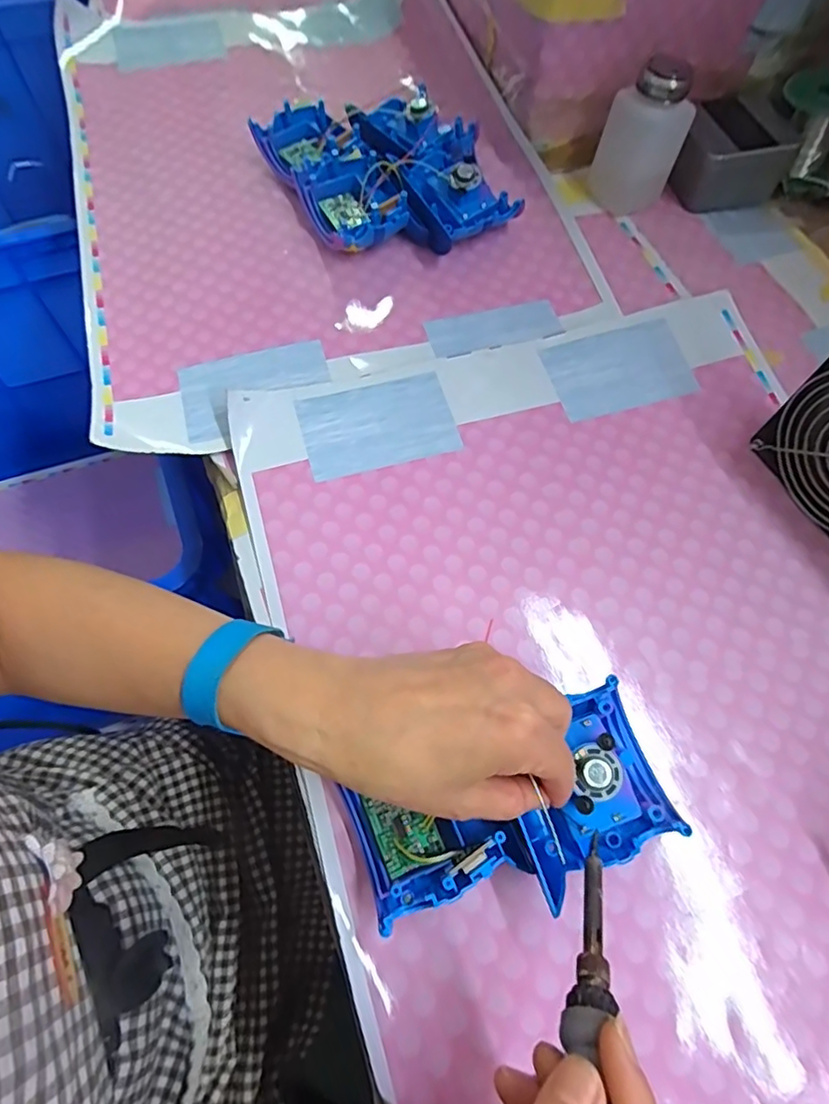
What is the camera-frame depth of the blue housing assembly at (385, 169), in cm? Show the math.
Opposite edges: (248, 123), (522, 208)
Physical size across the view ≈ 25.0 cm
Size in pixels = √((522 - 248)² + (208 - 123)²) = 287 px
Focal length ≈ 560 px
Depth = focal length × physical size / size in pixels = 560 × 25.0 / 287 = 48.8 cm
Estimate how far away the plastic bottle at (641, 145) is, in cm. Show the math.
Opposite edges: (677, 58), (611, 214)
Physical size across the view ≈ 14.6 cm
Size in pixels = √((677 - 611)² + (214 - 58)²) = 169 px
Depth = focal length × physical size / size in pixels = 560 × 14.6 / 169 = 48.4 cm
